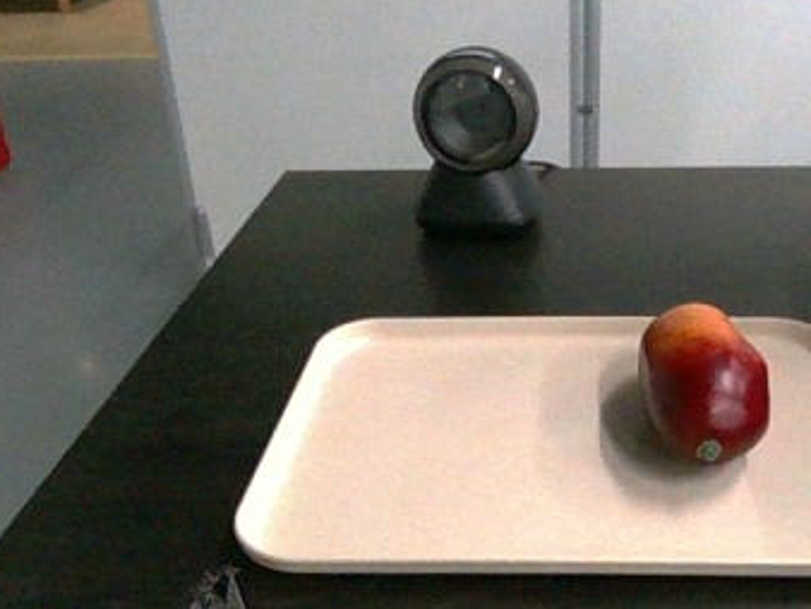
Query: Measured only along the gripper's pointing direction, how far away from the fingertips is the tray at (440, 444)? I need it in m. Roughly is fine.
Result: 0.34 m more.
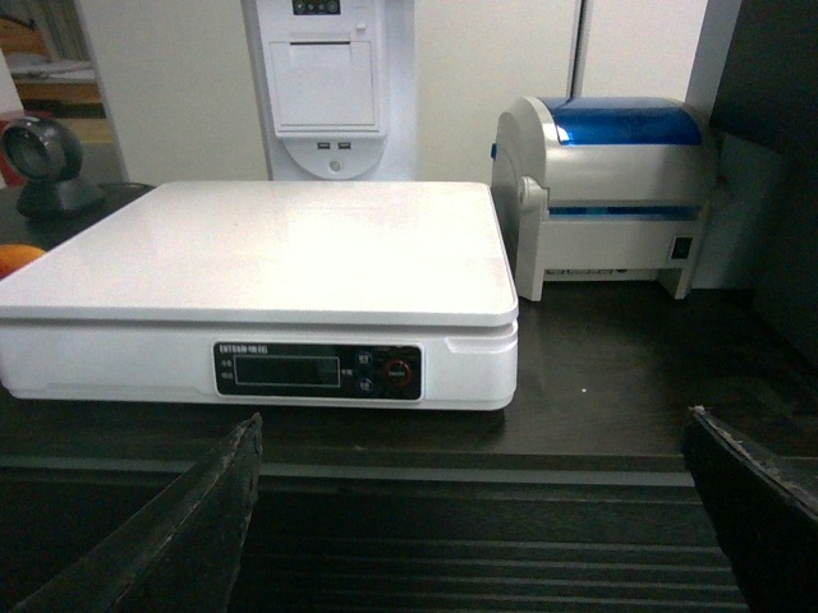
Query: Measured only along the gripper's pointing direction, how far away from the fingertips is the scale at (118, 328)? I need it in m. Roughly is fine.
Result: 0.20 m more.
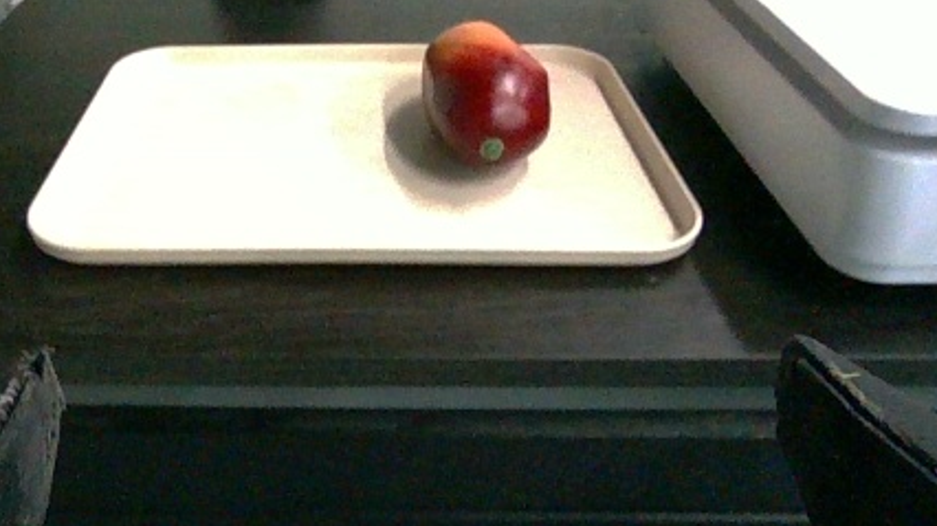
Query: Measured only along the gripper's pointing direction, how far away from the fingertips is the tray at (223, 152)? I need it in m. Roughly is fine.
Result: 0.34 m more.
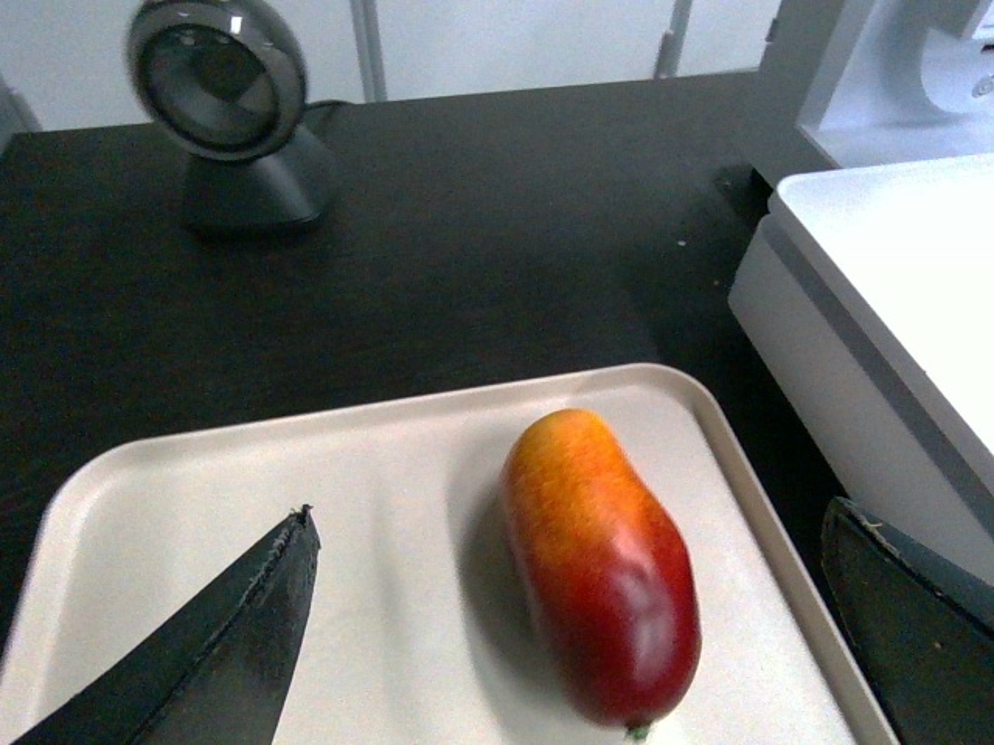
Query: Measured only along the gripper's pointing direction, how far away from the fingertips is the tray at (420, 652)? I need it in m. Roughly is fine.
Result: 0.08 m more.
